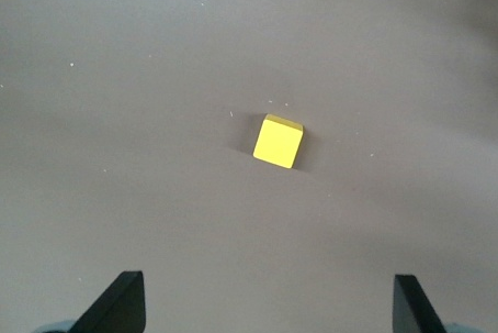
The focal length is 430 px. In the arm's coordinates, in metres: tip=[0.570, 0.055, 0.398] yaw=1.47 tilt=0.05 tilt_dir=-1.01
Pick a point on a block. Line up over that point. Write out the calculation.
Block: pixel (278, 142)
Where the gripper would land: (300, 137)
Offset right in the image ≈ -0.028 m
Offset up in the image ≈ -0.006 m
Image right, in the arm's axes = (cos(yaw), sin(yaw)) = (cos(1.47), sin(1.47)) = (0.101, 0.995)
Image up, in the arm's axes = (-sin(yaw), cos(yaw)) = (-0.995, 0.101)
Move = offset right × image right + offset up × image up = -0.028 × (0.101, 0.995) + (-0.006) × (-0.995, 0.101) = (0.003, -0.028) m
New position = tip + move = (0.570, 0.055) + (0.003, -0.028) = (0.573, 0.027) m
Length of the move = √(0.003² + (-0.028)²) = 0.028 m
Lined up before moving (within 0.02 m)? 0.028 ≥ 0.02, so no
